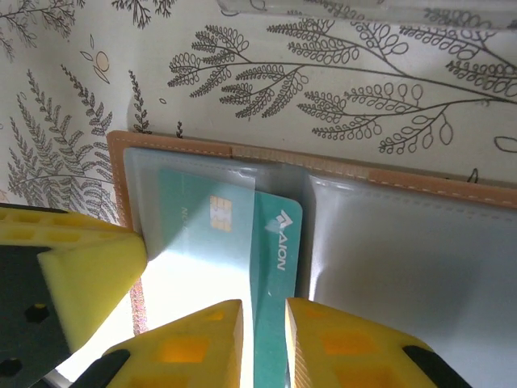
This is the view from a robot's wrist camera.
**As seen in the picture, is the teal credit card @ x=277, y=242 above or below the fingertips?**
above

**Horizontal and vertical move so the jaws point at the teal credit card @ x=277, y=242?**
right: 0.1 in, up: 0.8 in

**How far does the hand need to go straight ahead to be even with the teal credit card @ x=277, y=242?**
roughly 0.4 in

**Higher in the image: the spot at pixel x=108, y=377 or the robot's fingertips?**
the robot's fingertips

